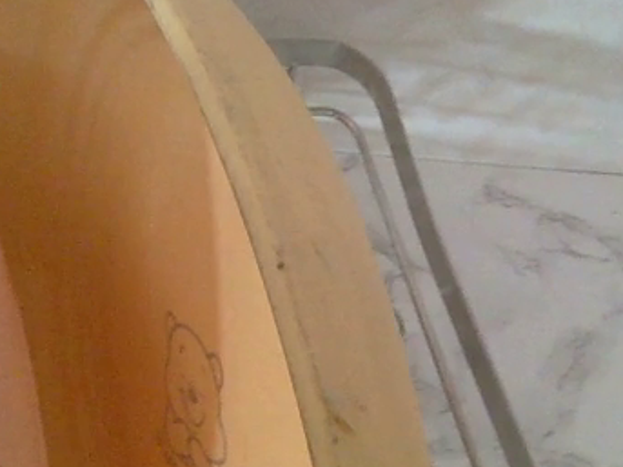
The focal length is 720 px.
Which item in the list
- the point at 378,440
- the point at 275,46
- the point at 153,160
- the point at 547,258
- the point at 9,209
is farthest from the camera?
the point at 547,258

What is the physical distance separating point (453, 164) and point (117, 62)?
283 mm

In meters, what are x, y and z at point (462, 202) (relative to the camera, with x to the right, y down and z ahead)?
(0.085, -0.017, 0.397)

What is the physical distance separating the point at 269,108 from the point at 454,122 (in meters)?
0.315

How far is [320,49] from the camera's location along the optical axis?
29.6cm

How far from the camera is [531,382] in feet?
1.168

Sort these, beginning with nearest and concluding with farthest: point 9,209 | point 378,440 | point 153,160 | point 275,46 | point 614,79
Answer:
point 378,440 → point 153,160 → point 9,209 → point 275,46 → point 614,79

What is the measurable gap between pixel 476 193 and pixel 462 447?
0.146 meters

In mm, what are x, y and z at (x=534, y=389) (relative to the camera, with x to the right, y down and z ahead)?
(115, 80, 354)

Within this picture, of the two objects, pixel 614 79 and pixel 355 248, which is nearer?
pixel 355 248

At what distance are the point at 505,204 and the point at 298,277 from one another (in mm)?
361

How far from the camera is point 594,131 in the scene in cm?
39.3

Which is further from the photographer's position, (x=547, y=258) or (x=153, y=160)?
(x=547, y=258)

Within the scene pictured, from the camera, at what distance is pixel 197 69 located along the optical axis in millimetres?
70

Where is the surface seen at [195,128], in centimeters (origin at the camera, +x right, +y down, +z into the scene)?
(-2.2, -2.1, 14.4)

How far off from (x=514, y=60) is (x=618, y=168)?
145 mm

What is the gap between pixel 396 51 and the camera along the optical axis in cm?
32.2

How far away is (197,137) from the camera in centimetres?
14.4

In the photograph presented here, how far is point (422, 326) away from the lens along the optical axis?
0.355 m

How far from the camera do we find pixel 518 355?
36.1 centimetres

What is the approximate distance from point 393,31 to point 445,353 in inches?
6.15

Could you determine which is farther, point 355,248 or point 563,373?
point 563,373

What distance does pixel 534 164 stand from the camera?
42.0 centimetres
